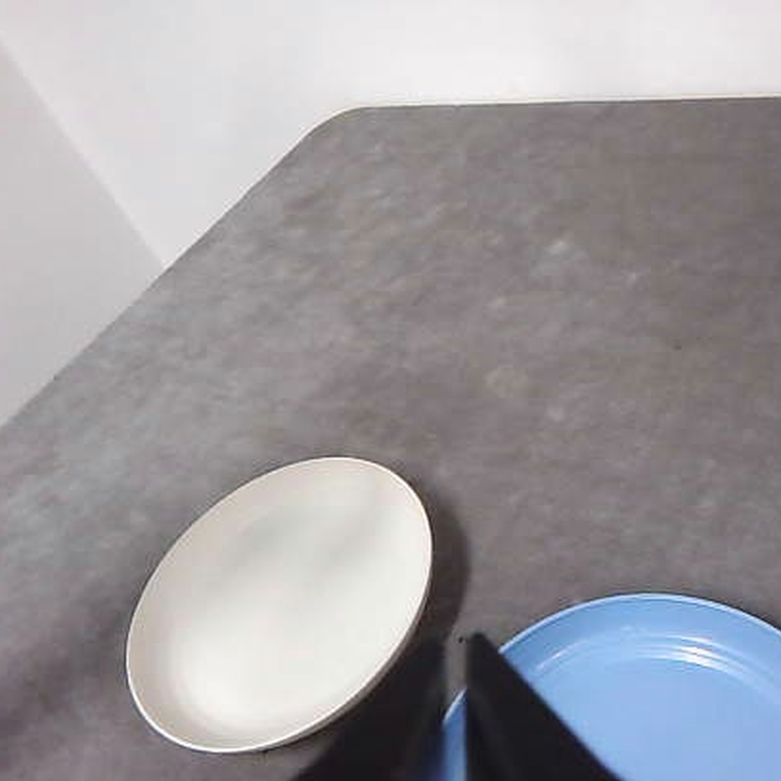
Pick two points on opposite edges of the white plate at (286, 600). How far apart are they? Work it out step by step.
Real size ≈ 19.8 cm
Edges: (157, 730), (405, 483)
Size in the image = √((405 − 157)² + (730 − 483)²) = 350 px
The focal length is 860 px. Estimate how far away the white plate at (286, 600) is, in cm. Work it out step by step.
Distance = focal length × real size / size in the image = 860 × 19.8 / 350 = 48.7 cm
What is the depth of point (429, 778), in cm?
10.0
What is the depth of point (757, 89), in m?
0.72
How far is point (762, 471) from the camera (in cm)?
47.8
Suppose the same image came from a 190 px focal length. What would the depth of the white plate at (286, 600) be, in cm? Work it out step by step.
Distance = focal length × real size / size in the image = 190 × 19.8 / 350 = 10.7 cm
